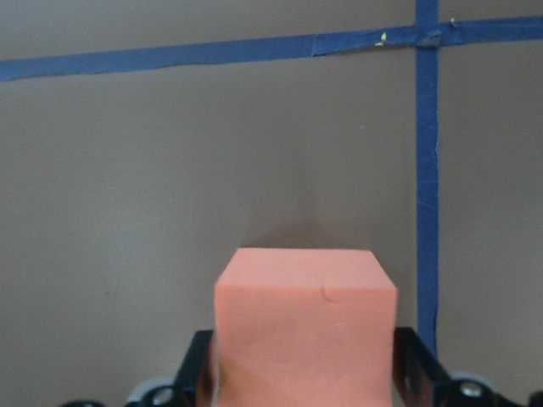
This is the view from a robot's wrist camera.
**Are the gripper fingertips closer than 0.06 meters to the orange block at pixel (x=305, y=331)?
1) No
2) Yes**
2

